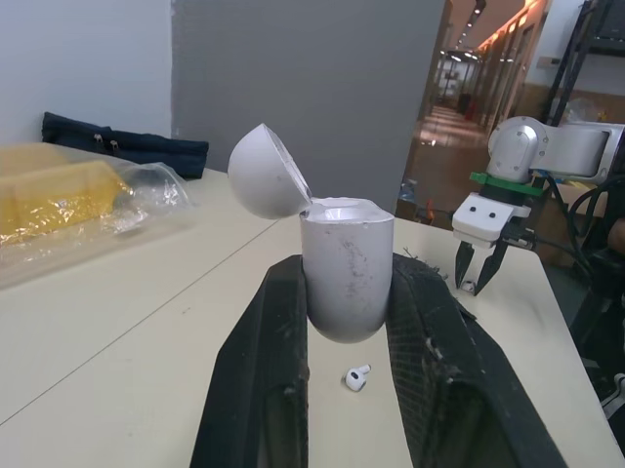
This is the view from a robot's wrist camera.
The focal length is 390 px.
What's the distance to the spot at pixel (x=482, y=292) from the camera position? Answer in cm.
The depth is 43.5 centimetres.

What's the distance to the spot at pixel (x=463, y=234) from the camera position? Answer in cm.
39.1 centimetres from the camera.

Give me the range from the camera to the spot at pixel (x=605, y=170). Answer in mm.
Looks like 357 millimetres.

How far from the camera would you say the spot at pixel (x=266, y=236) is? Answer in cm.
Depth: 49.4 centimetres.

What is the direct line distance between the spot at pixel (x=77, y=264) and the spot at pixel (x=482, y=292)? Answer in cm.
Looks like 43.3 centimetres.

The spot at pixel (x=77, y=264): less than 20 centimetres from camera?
no

